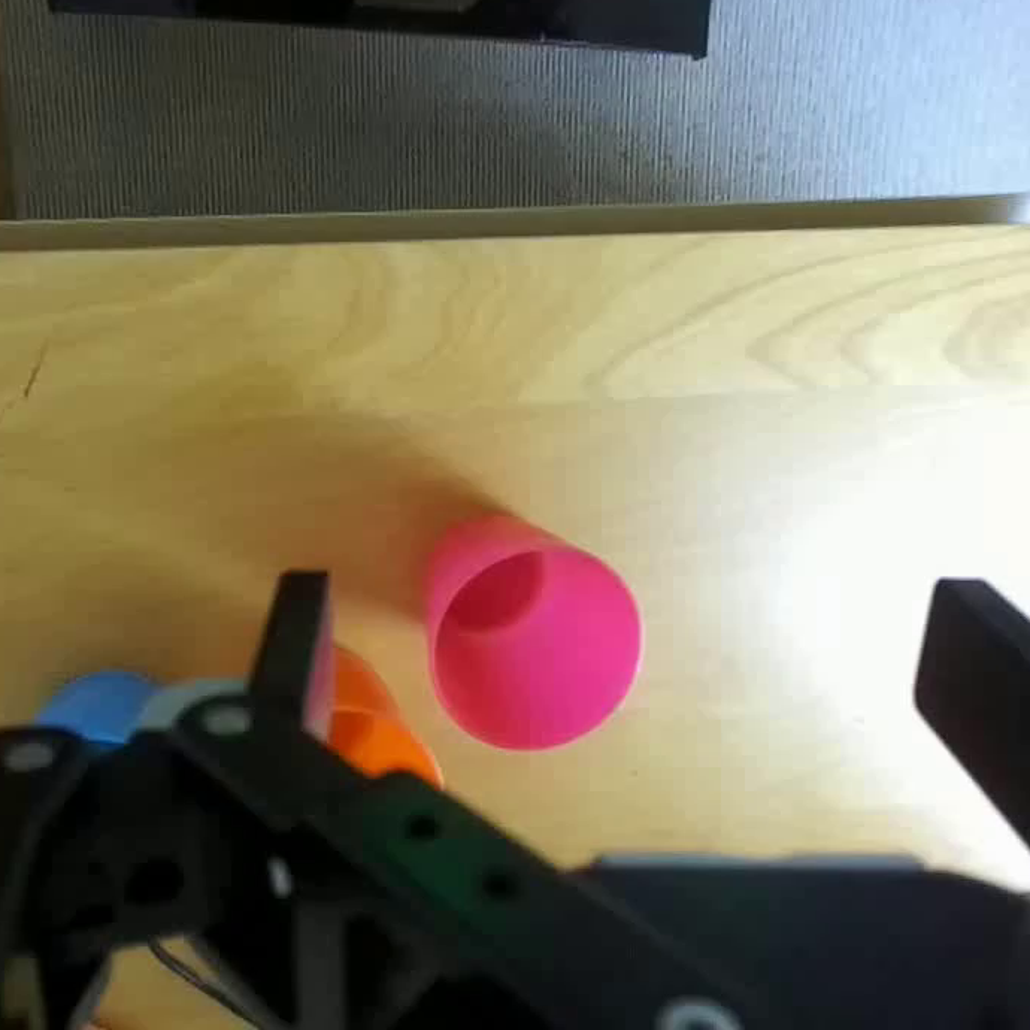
Find the depth of the orange cup at column 373, row 741.
Answer: 38.6 cm
How wide is the pink cup at column 533, row 621, for grasping purposes?
Answer: 8.8 cm
What's the camera depth reading for the pink cup at column 533, row 621?
Answer: 46.4 cm
